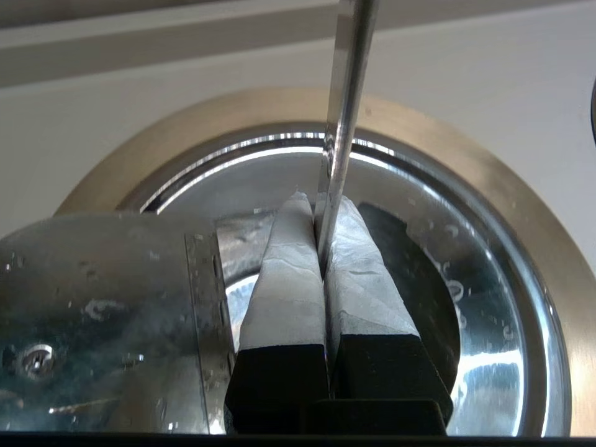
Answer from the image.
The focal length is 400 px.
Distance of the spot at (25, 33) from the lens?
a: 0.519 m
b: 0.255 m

b: 0.255 m

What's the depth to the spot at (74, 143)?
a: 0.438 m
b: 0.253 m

b: 0.253 m

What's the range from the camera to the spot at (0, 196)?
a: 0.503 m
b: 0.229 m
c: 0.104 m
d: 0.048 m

b: 0.229 m

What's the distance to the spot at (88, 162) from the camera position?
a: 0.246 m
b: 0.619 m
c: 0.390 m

a: 0.246 m

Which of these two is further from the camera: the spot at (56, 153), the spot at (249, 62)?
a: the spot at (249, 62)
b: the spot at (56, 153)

a: the spot at (249, 62)

